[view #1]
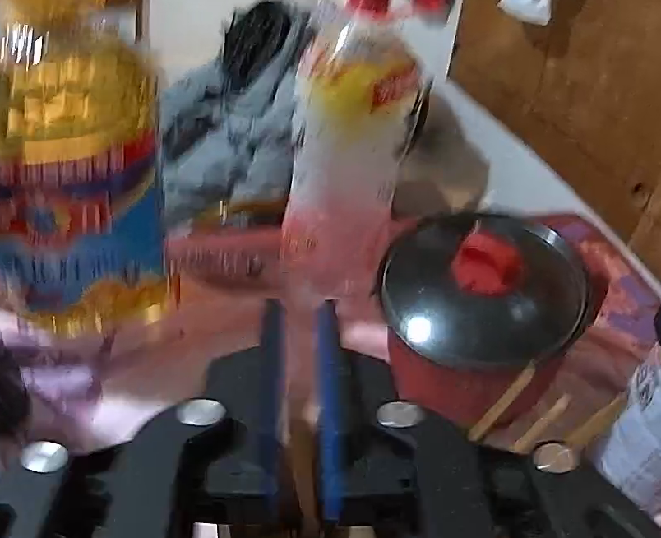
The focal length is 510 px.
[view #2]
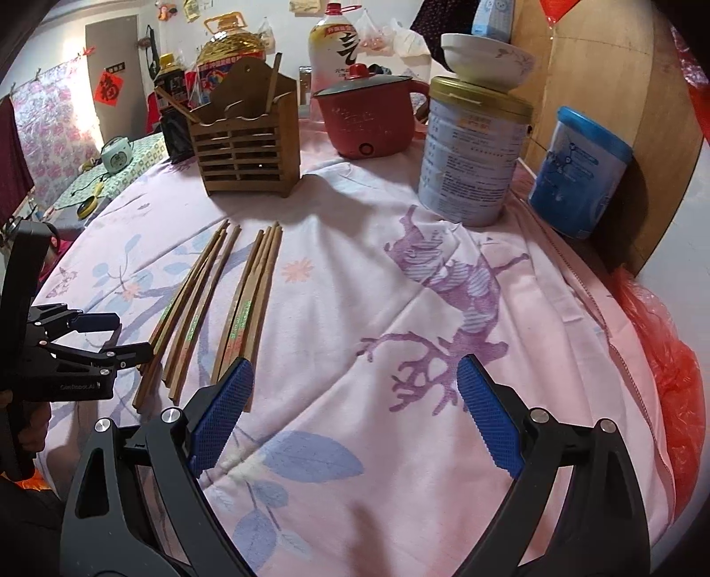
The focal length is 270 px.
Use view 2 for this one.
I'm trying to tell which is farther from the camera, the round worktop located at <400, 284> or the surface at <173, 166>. The surface at <173, 166> is deeper.
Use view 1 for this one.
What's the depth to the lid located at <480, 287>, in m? 0.362 m from the camera.
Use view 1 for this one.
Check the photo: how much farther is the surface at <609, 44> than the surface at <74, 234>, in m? The gap is 0.320 m.
